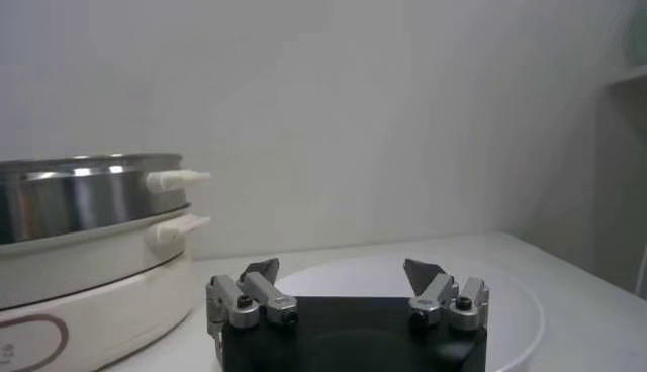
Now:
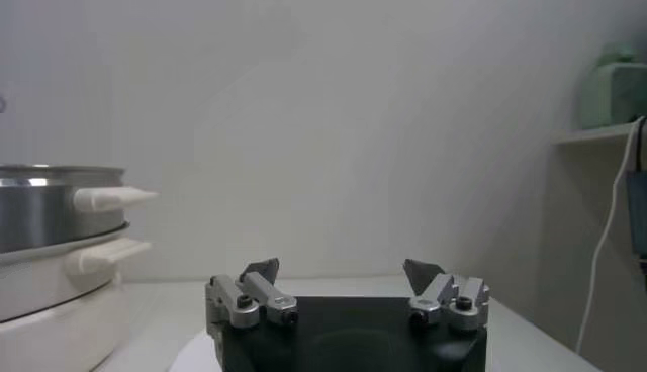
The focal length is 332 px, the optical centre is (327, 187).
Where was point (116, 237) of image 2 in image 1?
[183, 213]
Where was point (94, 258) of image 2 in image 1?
[168, 231]
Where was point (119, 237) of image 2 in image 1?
[186, 213]
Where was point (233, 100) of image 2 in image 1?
[268, 83]
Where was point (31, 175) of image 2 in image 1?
[111, 163]
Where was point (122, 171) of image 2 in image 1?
[181, 157]
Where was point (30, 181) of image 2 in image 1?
[111, 169]
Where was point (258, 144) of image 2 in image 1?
[295, 122]
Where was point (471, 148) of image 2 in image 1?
[511, 101]
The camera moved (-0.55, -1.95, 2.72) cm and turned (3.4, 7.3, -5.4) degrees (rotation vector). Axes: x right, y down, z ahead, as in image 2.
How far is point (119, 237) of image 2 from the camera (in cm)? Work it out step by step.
In image 1: (186, 213)
Lens distortion: small
With the camera's turn undone = (186, 213) rotated by (-3.4, -7.3, 5.4) degrees = (129, 219)
Disparity in y = 219 − 237 = -18 px
Pixels from centre = 219 − 187 = 32 px
Depth = (focal length × move down − pixels from centre × move ahead) ÷ disparity = (332 × (-1.95) − 32 × 2.72) ÷ (-18) = (-647.4 − 87.04) ÷ (-18) = -734.44 ÷ (-18) = 40.8 cm
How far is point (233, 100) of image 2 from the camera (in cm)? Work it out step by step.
In image 1: (268, 83)
Lens distortion: small
With the camera's turn undone = (268, 83) rotated by (-3.4, -7.3, 5.4) degrees = (234, 94)
Disparity in y = 94 − 100 = -6 px, too small to triangulate
Estimated depth ≈ 66.2 cm
